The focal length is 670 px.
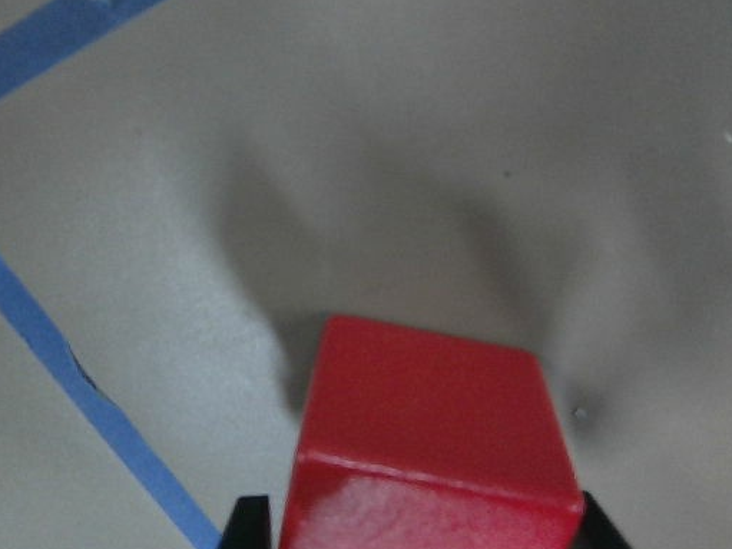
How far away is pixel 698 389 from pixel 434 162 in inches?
3.25

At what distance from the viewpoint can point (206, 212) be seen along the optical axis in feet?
0.472

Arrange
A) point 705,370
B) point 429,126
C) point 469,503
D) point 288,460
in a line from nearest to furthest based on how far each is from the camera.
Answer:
point 469,503 → point 429,126 → point 705,370 → point 288,460

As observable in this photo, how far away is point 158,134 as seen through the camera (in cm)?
13.7

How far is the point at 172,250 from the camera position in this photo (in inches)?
5.84

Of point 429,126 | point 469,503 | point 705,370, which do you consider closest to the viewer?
point 469,503

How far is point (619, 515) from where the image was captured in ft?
0.569

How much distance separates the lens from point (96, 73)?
132mm

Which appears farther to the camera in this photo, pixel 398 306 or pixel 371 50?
pixel 398 306

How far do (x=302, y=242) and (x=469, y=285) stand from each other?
3.8 centimetres

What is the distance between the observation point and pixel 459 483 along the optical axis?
110mm

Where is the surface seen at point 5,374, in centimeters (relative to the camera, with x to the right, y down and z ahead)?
(-9.1, 2.5, 16.7)

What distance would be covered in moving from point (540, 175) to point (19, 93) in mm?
107

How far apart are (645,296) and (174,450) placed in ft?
0.400

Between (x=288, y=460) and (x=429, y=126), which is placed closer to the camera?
(x=429, y=126)

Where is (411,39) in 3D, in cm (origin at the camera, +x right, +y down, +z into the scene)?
(0.9, -4.4, 12.6)

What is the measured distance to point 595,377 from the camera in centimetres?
15.6

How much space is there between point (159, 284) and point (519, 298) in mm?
81

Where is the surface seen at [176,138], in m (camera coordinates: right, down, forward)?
(-0.039, -0.028, 0.137)

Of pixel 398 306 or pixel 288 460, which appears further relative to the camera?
pixel 288 460

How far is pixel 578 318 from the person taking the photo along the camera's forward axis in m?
0.149

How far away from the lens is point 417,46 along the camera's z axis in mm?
126

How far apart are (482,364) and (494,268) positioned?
2.1 centimetres
